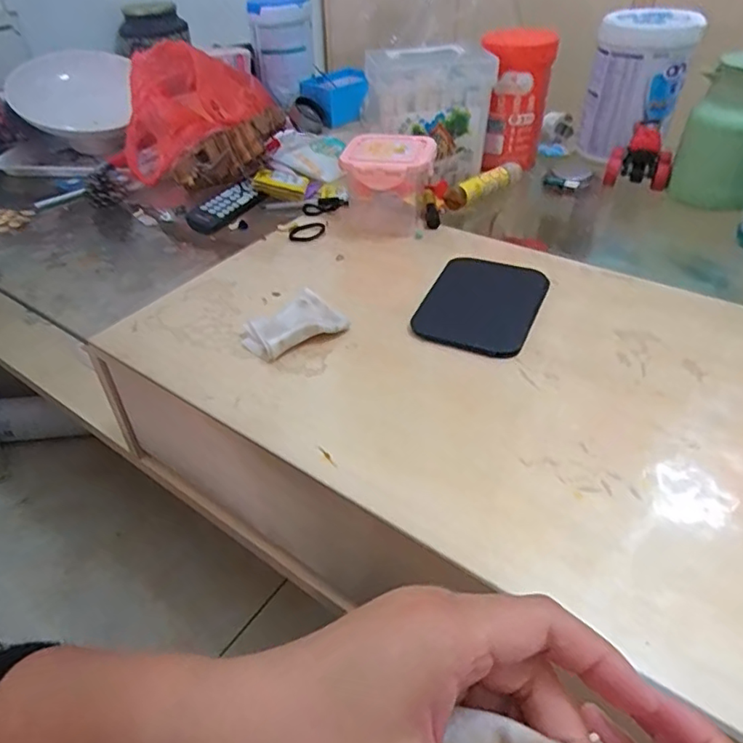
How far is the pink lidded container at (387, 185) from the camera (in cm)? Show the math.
Edge pixels: (387, 134), (387, 236)
True size ≈ 13.2 cm
Size in pixels = 236 - 134 = 102 px
Focal length ≈ 550 px
Distance = focal length × true size / size in pixels = 550 × 13.2 / 102 = 71.2 cm
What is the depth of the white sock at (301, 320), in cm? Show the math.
Edge pixels: (243, 346), (334, 309)
True size ≈ 10.0 cm
Size in pixels = √((334 - 243)² + (346 - 309)²) = 98 px
Distance = focal length × true size / size in pixels = 550 × 10.0 / 98 = 56.1 cm
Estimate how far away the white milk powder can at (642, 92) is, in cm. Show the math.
Edge pixels: (635, 7), (604, 162)
True size ≈ 23.4 cm
Size in pixels = √((635 - 604)² + (162 - 7)²) = 158 px
Distance = focal length × true size / size in pixels = 550 × 23.4 / 158 = 81.5 cm
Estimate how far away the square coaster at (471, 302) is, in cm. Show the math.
Edge pixels: (427, 291), (534, 321)
True size ≈ 11.6 cm
Size in pixels = √((534 - 427)² + (321 - 291)²) = 111 px
Distance = focal length × true size / size in pixels = 550 × 11.6 / 111 = 57.5 cm
